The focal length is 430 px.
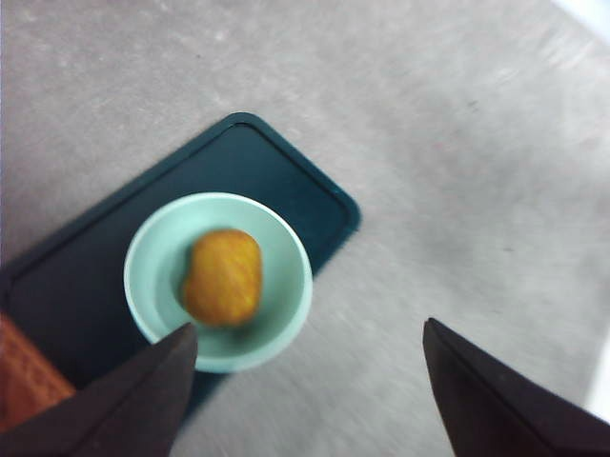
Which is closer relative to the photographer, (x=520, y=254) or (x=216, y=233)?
(x=216, y=233)

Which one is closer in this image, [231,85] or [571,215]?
[231,85]

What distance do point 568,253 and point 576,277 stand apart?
0.03m

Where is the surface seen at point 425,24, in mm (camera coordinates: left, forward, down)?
(-152, 585, -276)

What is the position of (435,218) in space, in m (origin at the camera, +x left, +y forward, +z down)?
(-0.125, 0.440, -0.011)

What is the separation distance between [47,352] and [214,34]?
35.0 cm

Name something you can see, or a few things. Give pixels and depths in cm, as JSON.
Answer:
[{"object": "teal bowl", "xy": [152, 249], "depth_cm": 30.5}, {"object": "plate", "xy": [283, 319], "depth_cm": 30.4}, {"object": "golden oval fruit", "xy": [221, 275], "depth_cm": 30.2}]

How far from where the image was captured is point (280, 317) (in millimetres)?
307

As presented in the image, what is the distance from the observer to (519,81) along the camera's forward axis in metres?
0.59

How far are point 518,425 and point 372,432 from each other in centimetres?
28.0

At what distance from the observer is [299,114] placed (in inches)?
17.75

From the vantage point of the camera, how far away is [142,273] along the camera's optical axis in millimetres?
297

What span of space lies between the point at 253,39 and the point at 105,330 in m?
0.34

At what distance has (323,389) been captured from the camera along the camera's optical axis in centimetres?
33.3

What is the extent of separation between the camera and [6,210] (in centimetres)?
32.5

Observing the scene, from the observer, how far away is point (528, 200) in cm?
48.9

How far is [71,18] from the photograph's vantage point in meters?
0.42

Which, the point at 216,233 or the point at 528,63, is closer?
the point at 216,233
